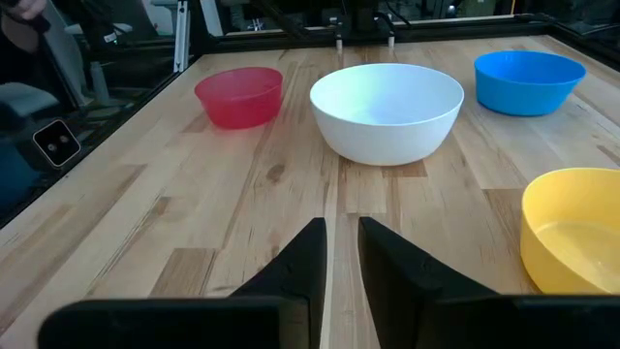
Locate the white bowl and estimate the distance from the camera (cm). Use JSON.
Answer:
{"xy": [388, 111], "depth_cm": 40.3}

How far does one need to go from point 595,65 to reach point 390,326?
642 mm

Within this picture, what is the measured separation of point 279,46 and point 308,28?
0.094 metres

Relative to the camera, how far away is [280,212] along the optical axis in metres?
0.290

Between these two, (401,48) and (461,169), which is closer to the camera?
(461,169)

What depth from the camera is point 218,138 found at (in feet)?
1.345

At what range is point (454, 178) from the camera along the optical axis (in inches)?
12.05

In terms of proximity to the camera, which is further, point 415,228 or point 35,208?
point 35,208

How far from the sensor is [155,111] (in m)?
0.495

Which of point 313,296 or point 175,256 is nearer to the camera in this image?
point 313,296

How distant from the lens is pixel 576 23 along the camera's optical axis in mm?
630

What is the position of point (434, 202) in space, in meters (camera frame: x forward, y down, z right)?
(0.284, 0.024, 0.111)

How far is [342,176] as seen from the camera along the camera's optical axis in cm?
32.4

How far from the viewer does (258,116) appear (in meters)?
0.419

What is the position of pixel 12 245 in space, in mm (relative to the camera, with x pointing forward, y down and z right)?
(283, 64, -273)

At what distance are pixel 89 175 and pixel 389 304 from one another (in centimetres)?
40.2

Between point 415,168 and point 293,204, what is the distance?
13.2 centimetres

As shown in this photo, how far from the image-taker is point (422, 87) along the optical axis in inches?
14.94
